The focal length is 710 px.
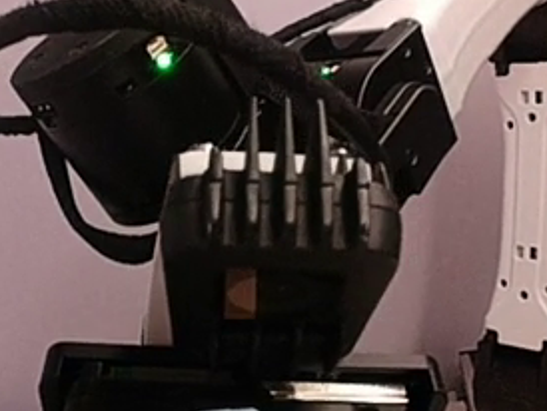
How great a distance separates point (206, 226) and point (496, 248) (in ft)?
2.107

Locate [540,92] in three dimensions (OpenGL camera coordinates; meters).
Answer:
(0.175, 0.077, -0.442)

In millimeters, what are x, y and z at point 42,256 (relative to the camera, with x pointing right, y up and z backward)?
(-250, -52, -737)

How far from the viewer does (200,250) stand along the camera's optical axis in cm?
10.0

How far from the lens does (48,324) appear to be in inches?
30.17

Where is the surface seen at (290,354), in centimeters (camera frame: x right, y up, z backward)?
(0.3, -2.7, -12.7)

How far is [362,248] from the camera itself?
0.101m

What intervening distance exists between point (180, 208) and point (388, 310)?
2.135ft

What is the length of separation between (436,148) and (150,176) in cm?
12.6

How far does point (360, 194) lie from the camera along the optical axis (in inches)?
4.04

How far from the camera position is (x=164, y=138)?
0.201m

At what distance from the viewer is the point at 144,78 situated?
0.631ft

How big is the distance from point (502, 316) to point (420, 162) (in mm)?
239

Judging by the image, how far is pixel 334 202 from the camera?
0.335 ft

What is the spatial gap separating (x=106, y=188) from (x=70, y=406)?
0.078m

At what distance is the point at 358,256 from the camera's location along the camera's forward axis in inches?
4.05

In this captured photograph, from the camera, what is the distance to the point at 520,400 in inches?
18.16
